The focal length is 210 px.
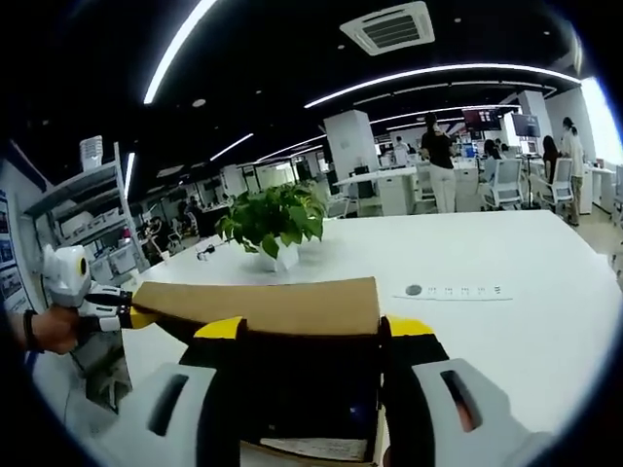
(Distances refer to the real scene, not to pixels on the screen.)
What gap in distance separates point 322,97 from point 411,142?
10.226 ft

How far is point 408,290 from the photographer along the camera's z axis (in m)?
0.426

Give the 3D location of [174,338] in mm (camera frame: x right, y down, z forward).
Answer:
(-386, 304, 420)

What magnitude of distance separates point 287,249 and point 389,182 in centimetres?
261.6

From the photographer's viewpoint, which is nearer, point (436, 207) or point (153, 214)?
point (436, 207)

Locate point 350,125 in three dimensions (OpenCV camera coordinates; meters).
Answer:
(1.045, -2.851, 4.989)

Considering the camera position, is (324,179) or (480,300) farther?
(324,179)

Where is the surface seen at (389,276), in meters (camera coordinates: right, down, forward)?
(0.203, 0.123, 0.503)

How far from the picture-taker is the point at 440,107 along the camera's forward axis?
13.505ft

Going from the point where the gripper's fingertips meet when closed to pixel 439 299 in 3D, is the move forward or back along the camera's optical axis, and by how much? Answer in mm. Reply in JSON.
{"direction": "forward", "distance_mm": 233}

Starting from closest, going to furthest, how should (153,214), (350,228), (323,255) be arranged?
(323,255), (350,228), (153,214)

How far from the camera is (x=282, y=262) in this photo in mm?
694

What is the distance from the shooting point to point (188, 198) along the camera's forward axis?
5293mm

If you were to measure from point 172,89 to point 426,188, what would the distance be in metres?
4.124

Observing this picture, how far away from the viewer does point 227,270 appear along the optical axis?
32.51 inches

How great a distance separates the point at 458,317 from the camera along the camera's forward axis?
29.2 cm

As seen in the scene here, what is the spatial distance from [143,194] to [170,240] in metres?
1.764

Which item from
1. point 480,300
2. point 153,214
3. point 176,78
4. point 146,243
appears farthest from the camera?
point 153,214

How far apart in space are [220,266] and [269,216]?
1.560ft

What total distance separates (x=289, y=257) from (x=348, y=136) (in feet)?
17.286

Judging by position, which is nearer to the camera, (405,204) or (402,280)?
(402,280)

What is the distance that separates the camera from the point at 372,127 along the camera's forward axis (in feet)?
18.028

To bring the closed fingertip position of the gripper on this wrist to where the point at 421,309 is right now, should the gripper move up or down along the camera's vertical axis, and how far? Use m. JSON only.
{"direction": "down", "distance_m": 0.108}

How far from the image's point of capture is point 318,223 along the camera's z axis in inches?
26.12

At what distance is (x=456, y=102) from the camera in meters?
3.761

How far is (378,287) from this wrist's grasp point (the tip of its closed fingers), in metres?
0.389

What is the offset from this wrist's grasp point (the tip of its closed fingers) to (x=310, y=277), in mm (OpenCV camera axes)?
(-18, 91, 487)
